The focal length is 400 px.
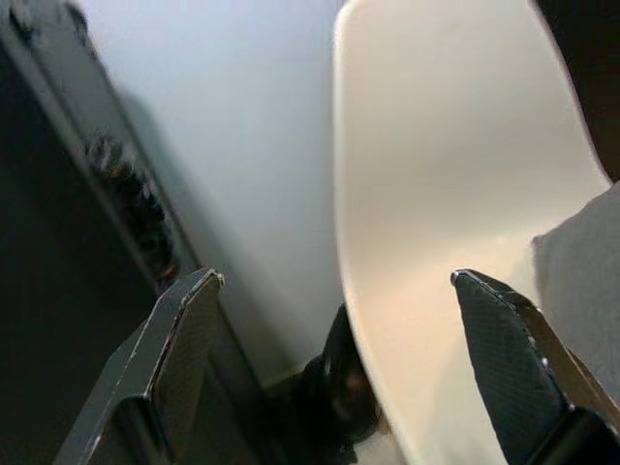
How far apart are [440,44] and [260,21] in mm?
231

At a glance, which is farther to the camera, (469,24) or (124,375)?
(469,24)

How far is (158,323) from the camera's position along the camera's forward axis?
80 millimetres

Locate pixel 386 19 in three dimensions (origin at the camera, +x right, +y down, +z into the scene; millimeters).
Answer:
(80, -233, 429)

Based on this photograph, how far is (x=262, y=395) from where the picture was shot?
2.606ft

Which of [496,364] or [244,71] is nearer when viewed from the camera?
[496,364]

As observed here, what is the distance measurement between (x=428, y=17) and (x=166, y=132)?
1.210ft

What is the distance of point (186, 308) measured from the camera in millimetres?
84

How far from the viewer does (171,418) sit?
7.4 centimetres

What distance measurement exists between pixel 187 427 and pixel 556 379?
0.236 ft

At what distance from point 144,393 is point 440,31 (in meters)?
0.479

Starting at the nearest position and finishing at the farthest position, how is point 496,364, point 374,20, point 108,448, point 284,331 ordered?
point 108,448
point 496,364
point 374,20
point 284,331

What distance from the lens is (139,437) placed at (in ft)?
0.223

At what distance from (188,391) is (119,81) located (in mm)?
533

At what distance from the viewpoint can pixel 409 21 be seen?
1.418 ft

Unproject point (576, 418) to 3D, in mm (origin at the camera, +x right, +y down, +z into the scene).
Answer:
(43, 31, 64)

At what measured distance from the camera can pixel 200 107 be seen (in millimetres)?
543

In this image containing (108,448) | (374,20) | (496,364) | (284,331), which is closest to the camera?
(108,448)

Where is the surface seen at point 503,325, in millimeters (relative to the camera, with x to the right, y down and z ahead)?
(41, 20, 85)

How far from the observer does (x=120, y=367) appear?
2.79 inches

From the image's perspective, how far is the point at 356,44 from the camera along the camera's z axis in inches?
16.65

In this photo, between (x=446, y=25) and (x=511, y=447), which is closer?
(x=511, y=447)

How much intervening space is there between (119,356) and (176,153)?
0.543 metres
